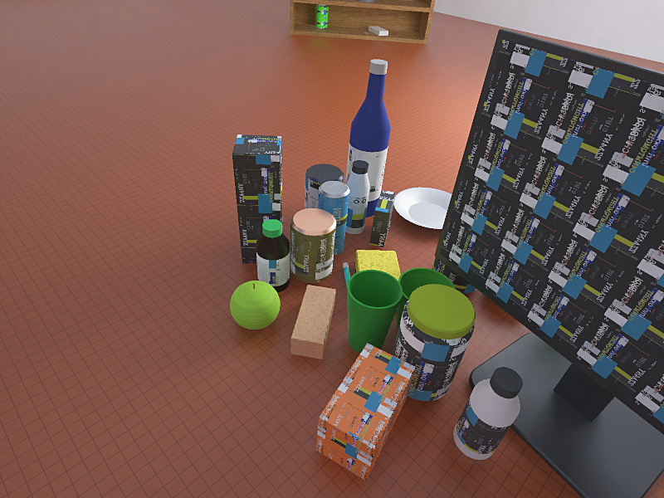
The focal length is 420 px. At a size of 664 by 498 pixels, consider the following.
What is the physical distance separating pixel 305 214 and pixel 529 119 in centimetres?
35.3

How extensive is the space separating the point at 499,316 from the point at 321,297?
0.30 meters

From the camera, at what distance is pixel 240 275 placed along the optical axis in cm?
72.3

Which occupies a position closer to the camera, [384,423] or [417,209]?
[384,423]

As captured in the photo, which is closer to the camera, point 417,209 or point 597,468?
point 597,468

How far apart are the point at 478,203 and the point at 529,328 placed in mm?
180

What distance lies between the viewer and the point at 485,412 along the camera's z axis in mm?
451

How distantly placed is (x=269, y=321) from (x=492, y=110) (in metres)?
0.41

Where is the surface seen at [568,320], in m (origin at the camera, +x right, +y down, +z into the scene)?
(0.287, 0.087, 0.509)

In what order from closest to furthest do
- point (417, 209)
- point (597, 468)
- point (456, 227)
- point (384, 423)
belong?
point (384, 423)
point (597, 468)
point (456, 227)
point (417, 209)

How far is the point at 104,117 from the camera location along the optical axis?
1.19 meters

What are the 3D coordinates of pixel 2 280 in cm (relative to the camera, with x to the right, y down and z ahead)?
(-53.4, 5.2, 67.8)

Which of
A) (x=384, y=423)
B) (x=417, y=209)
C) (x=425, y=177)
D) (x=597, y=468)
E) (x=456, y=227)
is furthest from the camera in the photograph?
(x=425, y=177)

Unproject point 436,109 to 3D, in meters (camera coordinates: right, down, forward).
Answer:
(0.354, -0.471, 1.412)

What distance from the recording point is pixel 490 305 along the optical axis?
707 mm

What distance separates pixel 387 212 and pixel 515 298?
0.28m

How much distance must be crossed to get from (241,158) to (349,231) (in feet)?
0.95

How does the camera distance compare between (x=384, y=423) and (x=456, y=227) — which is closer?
(x=384, y=423)

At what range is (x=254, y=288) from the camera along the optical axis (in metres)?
0.60

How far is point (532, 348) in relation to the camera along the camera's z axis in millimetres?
628

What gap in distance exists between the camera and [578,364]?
517mm

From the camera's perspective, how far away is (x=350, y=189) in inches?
30.64

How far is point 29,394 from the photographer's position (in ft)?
1.74
